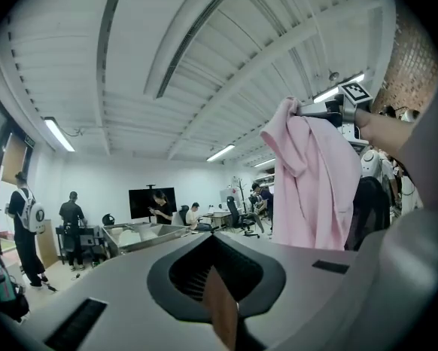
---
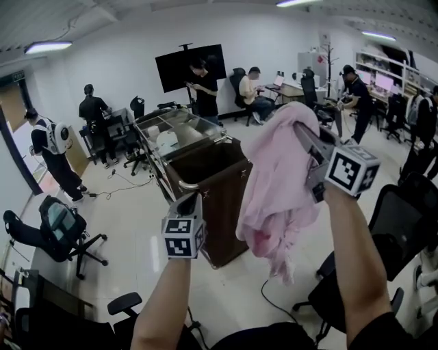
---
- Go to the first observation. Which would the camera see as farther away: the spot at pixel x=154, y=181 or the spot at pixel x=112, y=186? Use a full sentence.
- Seen from the camera, of the spot at pixel x=154, y=181 and the spot at pixel x=112, y=186 the further one is the spot at pixel x=154, y=181.
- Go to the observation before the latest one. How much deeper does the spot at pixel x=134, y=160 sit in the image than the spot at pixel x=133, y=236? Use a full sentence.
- The front-to-back separation from the spot at pixel x=133, y=236 back to the spot at pixel x=134, y=160 is 2.25 metres.
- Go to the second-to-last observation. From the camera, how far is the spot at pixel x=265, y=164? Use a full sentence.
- Along the camera's viewing axis, the spot at pixel x=265, y=164 is 5.44 metres out.
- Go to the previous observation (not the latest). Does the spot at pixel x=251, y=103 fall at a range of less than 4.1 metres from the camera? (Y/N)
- Y
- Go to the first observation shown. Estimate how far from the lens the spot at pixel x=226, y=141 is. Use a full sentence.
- The camera depth at the spot at pixel x=226, y=141 is 3.57 metres.
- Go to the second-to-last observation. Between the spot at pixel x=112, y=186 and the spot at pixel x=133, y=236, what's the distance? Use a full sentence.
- Measured point to point, the spot at pixel x=112, y=186 and the spot at pixel x=133, y=236 are 2.81 metres apart.
